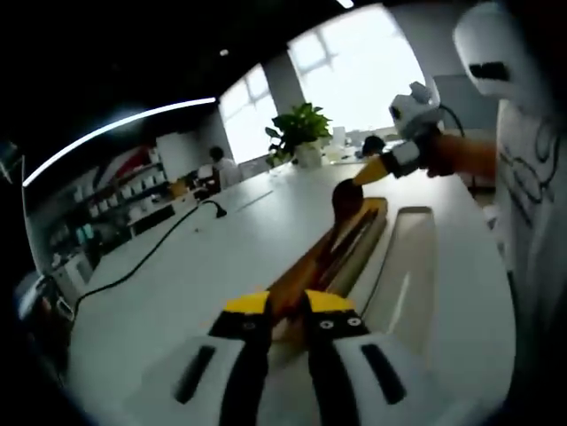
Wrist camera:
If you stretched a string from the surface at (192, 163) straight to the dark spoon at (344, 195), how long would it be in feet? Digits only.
16.9
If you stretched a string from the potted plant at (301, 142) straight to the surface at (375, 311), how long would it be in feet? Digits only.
3.1
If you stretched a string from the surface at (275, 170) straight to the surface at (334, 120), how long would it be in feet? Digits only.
5.5
